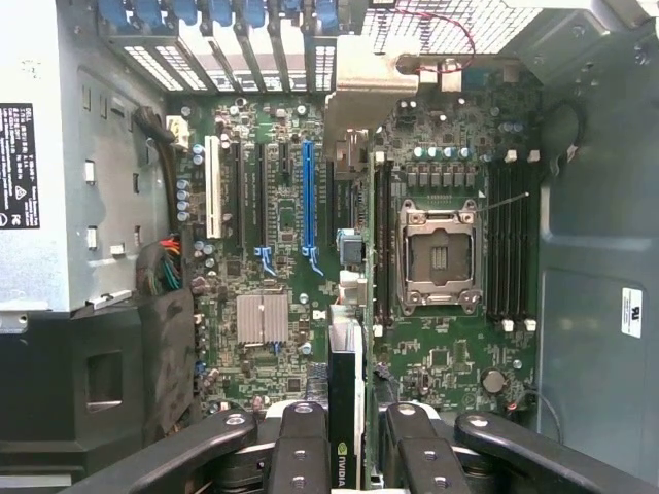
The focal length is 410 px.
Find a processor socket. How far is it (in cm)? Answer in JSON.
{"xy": [438, 242], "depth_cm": 36.0}
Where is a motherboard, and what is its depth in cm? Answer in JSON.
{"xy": [275, 215], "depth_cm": 35.7}
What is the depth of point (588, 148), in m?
0.299
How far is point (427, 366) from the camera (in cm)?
36.9
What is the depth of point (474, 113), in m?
0.357
